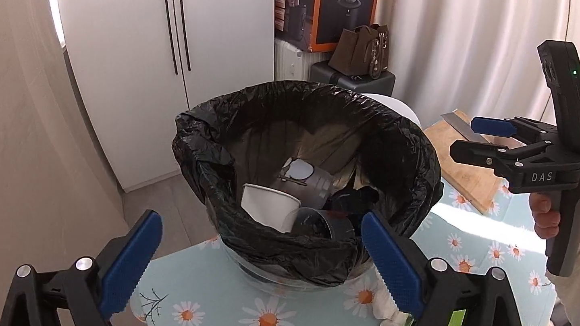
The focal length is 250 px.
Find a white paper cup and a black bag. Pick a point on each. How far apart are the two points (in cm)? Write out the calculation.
White paper cup: at (269, 206), depth ≈ 30.4 cm
Black bag: at (240, 137), depth ≈ 32.3 cm
Offset in the image plane ≈ 9.5 cm
Depth offset = 32.3 - 30.4 = 1.9 cm
Total distance = √(offset in the image plane² + depth offset²) = √(9.5² + 1.9²) = 9.7 cm
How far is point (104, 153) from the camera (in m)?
1.097
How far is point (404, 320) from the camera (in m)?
0.207
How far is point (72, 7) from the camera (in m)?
0.660
